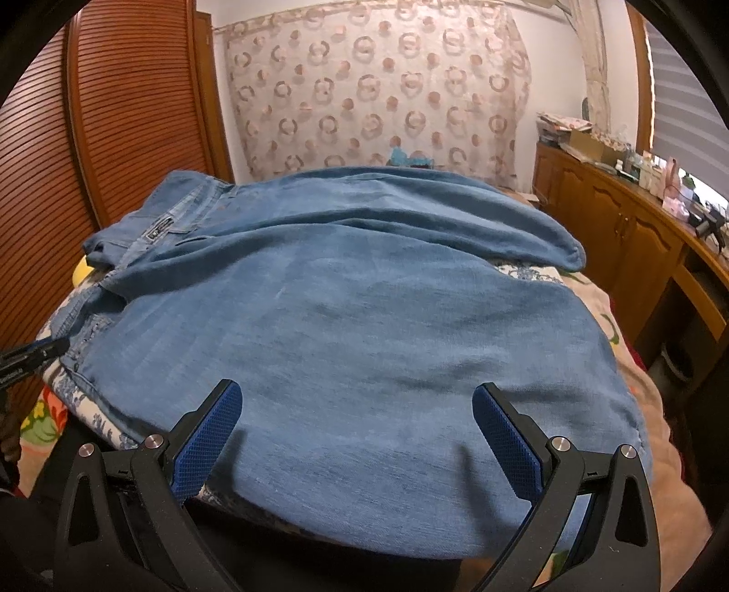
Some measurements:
[request] The surface at (162,188) to the surface at (432,126), how far? Report lengths in cm. No need to be exact. Write numbers in words.
[reply] one hundred eighty-nine centimetres
[request] The surface at (577,288) to the surface at (171,434), how far? Report lengths in cm. No need to be exact. Write numbers in words.
[reply] eighty-four centimetres
[request] The surface at (463,385) to the surface at (207,455), how far? Report lengths in cm. No need to be exact. Write numbers in words.
[reply] thirteen centimetres
